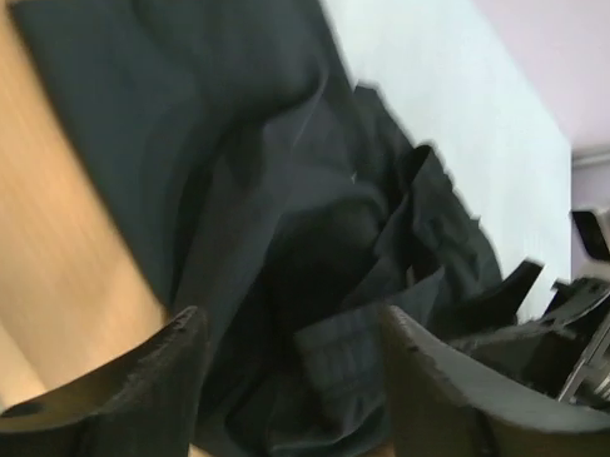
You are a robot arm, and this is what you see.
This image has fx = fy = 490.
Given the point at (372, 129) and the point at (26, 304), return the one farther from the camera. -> The point at (372, 129)
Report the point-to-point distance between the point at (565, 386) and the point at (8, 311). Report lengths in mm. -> 305 millimetres
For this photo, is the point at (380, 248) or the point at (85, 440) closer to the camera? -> The point at (85, 440)
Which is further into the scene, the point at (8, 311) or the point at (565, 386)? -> The point at (565, 386)
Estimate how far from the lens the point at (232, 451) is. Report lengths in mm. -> 251 millimetres
